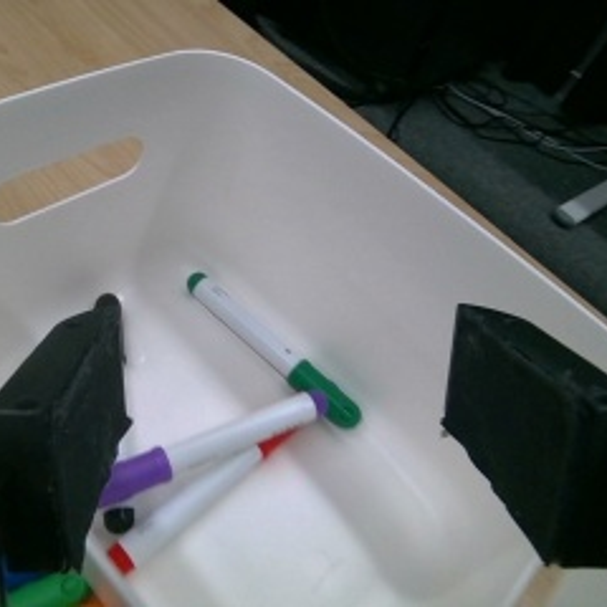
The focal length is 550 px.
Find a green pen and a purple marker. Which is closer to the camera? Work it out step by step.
Green pen: at (304, 378), depth ≈ 31.2 cm
Purple marker: at (145, 471), depth ≈ 25.4 cm
Comparison: 25.4 < 31.2
Closer to the camera: purple marker
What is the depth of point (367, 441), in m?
0.314
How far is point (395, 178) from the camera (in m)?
0.235
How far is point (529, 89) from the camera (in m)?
2.029
